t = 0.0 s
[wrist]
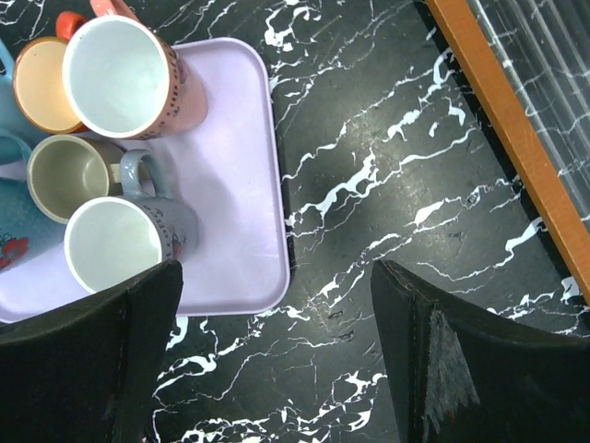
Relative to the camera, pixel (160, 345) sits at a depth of 12.2 centimetres.
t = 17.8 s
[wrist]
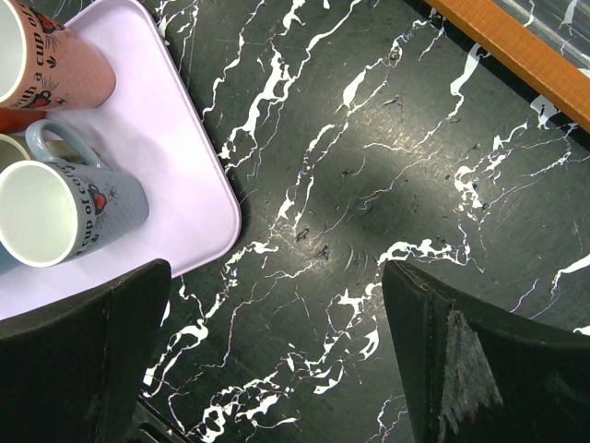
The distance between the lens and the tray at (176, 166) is 29.7 centimetres.
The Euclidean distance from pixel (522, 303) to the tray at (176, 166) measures 28.3 centimetres.
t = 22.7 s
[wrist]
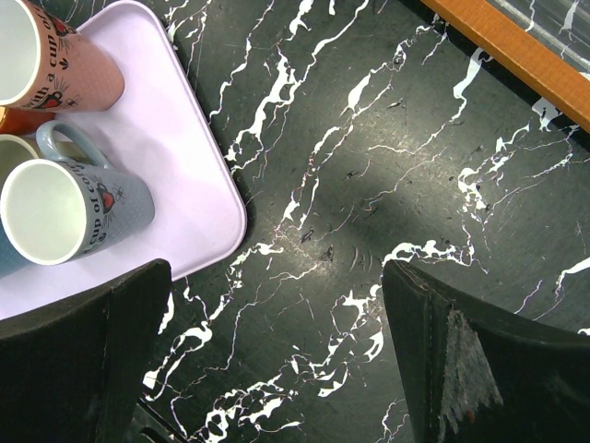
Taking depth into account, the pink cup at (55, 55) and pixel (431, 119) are 25.2 centimetres apart.
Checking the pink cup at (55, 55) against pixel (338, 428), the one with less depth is the pink cup at (55, 55).
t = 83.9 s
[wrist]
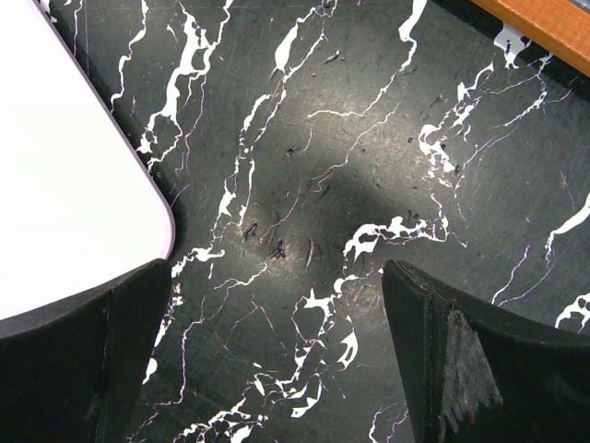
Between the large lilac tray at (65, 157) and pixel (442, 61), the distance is 24.6 centimetres.
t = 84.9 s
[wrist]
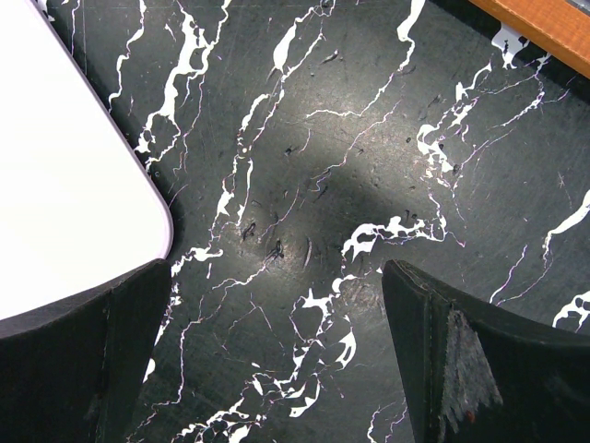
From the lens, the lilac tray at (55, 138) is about 24.0 centimetres away.
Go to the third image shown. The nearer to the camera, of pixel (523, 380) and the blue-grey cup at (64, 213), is pixel (523, 380).
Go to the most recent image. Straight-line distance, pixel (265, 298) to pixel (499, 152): 17.0 centimetres.
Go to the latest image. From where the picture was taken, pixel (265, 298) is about 24.4 centimetres away.
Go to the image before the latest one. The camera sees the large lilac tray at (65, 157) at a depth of 24.2 centimetres.
